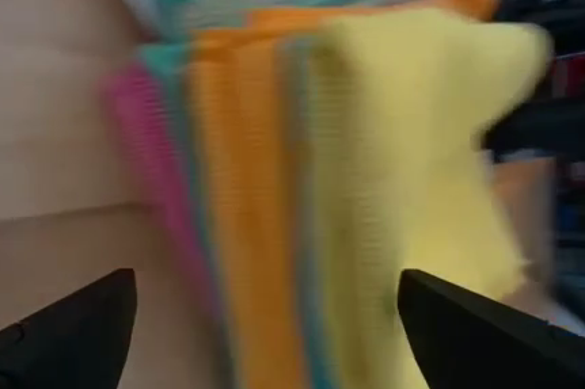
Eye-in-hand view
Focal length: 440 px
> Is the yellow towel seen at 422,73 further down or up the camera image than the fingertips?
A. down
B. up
B.
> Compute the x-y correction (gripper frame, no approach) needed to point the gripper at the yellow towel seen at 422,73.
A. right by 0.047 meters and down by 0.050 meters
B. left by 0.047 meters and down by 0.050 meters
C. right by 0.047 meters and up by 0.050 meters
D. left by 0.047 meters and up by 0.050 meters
C.
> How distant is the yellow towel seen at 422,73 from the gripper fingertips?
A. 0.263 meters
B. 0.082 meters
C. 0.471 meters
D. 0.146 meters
B.
